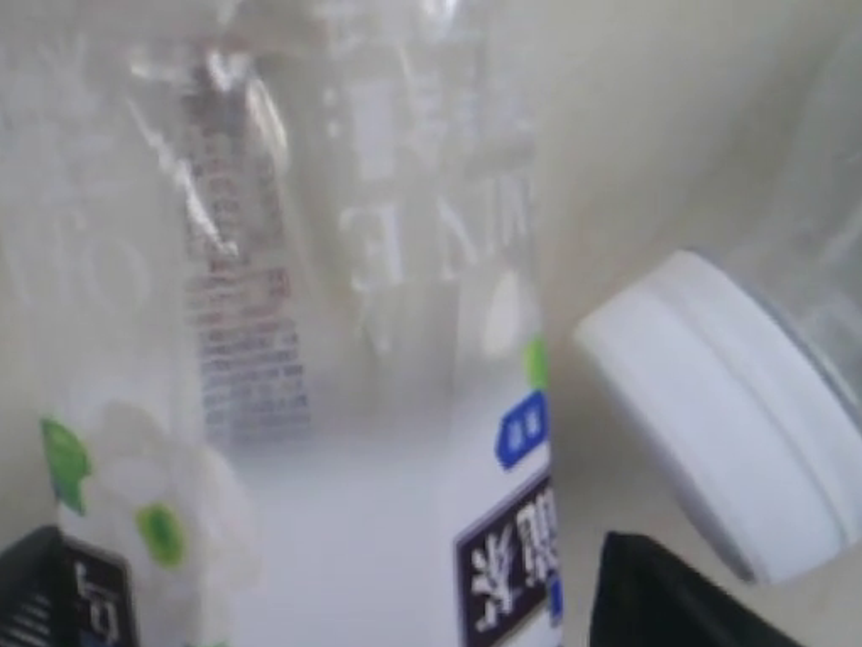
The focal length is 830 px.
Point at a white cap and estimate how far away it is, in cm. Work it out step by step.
Location: (729, 440)
Endpoints: (647, 275), (831, 556)
Size in the image = √((831 − 647)² + (556 − 275)²) = 336 px
True size ≈ 3.7 cm
Distance from the camera = focal length × true size ÷ size in the image = 830 × 3.7 ÷ 336 = 9.1 cm
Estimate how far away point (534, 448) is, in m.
0.095
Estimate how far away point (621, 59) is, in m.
0.127
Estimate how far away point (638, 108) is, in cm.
12.9
